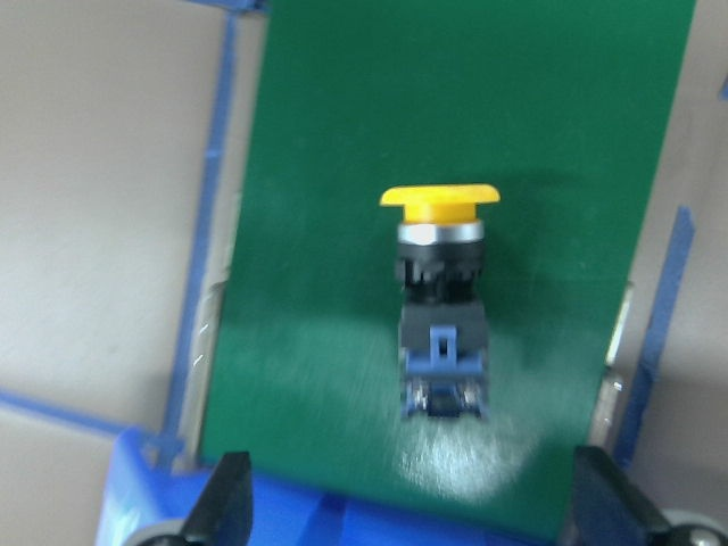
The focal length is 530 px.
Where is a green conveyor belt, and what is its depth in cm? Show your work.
Position in the image: (539, 99)
Opposite edges: (245, 185), (626, 271)
Span in pixels = sqrt((626 - 245)^2 + (271 - 185)^2) = 391 px
True span: about 19.0 cm
Depth = focal length * true span / span in pixels = 530 * 19.0 / 391 = 25.8 cm
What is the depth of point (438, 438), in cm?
25.8
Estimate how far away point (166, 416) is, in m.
0.361
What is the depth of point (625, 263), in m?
0.247
